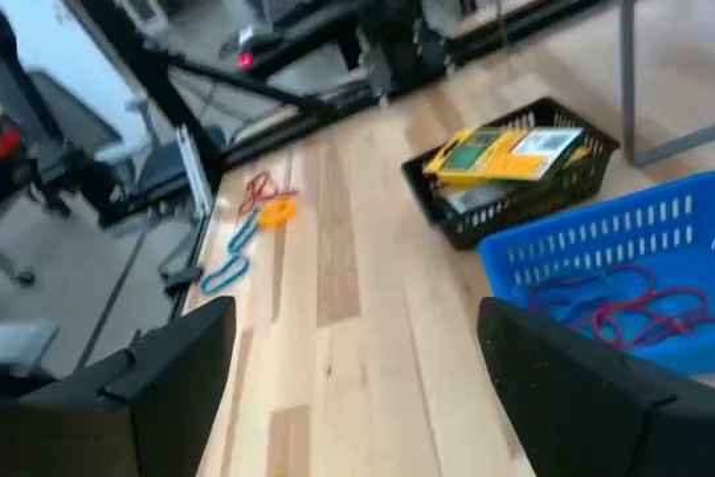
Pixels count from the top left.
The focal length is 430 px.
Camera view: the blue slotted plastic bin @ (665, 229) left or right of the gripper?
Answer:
Right!
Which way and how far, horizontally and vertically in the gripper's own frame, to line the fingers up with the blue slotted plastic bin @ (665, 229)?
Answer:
Move the gripper 22.8 cm to the right and 4.0 cm down.
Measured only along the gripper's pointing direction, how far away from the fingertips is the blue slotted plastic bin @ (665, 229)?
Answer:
18.1 cm in the pointing direction.
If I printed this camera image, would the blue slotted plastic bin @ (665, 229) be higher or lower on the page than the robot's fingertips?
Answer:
In the camera image, the blue slotted plastic bin @ (665, 229) appears higher than the robot's fingertips.
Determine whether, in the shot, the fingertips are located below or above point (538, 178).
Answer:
In the shot, the fingertips are below point (538, 178).
